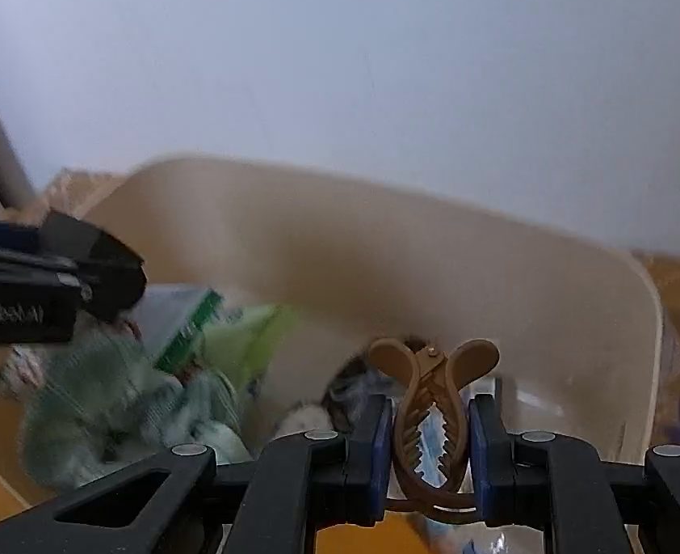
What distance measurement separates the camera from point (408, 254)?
0.286 meters

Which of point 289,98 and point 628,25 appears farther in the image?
point 289,98

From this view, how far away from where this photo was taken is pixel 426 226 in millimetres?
270

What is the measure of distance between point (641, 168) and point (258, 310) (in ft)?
0.778

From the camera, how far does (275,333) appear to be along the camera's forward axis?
298 millimetres

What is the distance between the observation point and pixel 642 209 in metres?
0.346

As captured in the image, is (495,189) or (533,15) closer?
(533,15)

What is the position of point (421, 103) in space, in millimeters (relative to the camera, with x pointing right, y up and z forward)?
(49, 107, 362)

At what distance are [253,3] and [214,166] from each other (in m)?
0.123

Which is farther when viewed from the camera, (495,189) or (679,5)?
(495,189)

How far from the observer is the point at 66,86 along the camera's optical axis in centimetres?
48.5

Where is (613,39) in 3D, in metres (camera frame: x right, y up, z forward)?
(0.142, 0.128, 0.279)

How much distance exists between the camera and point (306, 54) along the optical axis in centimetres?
37.0

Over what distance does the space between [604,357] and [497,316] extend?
0.184ft

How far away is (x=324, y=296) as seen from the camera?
339mm

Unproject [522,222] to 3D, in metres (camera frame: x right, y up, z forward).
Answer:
(0.074, 0.022, 0.239)

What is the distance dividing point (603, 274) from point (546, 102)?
14.1 centimetres

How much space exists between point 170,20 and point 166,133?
0.107 metres

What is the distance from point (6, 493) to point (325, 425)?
0.223m

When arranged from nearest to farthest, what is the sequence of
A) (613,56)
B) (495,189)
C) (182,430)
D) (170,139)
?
(182,430) → (613,56) → (495,189) → (170,139)

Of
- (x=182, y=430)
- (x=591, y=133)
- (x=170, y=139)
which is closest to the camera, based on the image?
(x=182, y=430)

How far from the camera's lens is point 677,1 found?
0.247 meters

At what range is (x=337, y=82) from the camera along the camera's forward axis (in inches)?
14.78
